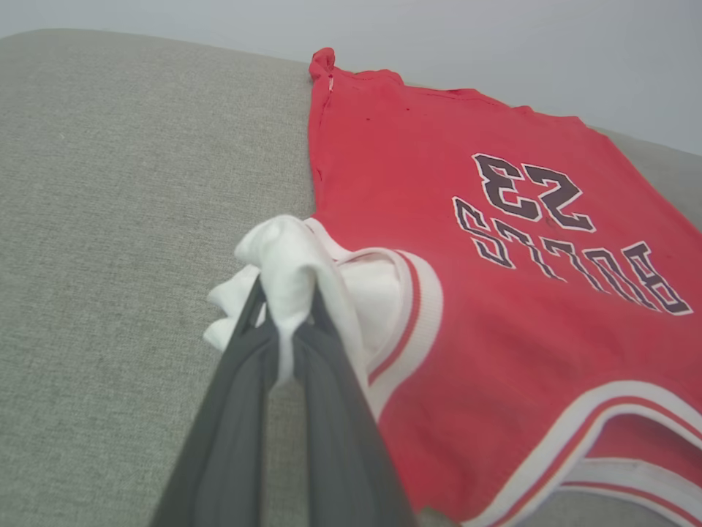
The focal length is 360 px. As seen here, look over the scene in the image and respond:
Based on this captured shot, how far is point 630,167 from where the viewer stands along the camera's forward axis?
404mm

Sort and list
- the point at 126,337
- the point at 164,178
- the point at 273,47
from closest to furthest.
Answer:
the point at 126,337, the point at 164,178, the point at 273,47

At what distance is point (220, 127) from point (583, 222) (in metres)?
0.30

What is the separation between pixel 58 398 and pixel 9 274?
0.247ft

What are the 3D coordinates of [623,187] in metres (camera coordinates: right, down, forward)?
(0.258, -0.072, 0.365)

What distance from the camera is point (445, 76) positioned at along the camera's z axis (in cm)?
62.6

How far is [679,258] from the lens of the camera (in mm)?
302

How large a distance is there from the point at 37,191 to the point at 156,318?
0.12 meters

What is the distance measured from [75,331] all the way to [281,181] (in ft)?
0.50

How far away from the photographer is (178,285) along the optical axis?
183 mm

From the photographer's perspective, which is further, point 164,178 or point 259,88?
point 259,88

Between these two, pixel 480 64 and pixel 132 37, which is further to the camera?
pixel 480 64

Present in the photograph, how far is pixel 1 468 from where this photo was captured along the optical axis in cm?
12.5

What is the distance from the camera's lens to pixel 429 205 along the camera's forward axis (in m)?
0.26

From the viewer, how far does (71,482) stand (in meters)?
0.13

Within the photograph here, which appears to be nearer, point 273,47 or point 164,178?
point 164,178

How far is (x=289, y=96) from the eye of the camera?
336 mm

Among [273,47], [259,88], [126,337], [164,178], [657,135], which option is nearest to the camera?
[126,337]

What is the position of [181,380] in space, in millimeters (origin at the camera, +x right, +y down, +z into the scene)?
(-80, 56, 161)

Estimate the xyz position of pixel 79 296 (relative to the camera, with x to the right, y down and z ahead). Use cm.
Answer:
(-13.9, 1.7, 16.6)

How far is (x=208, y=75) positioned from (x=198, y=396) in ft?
1.03

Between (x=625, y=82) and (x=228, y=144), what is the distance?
723 mm

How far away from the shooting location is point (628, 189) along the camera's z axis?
366mm
